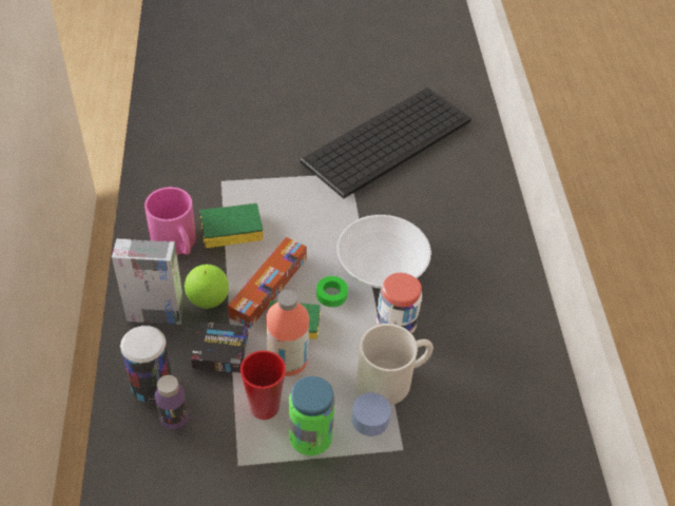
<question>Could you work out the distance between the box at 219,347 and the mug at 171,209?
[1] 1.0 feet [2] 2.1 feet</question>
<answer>1</answer>
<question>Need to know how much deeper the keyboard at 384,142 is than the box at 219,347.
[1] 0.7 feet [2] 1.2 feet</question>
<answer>2</answer>
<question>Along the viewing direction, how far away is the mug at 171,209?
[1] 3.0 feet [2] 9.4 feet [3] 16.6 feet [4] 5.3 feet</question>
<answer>4</answer>
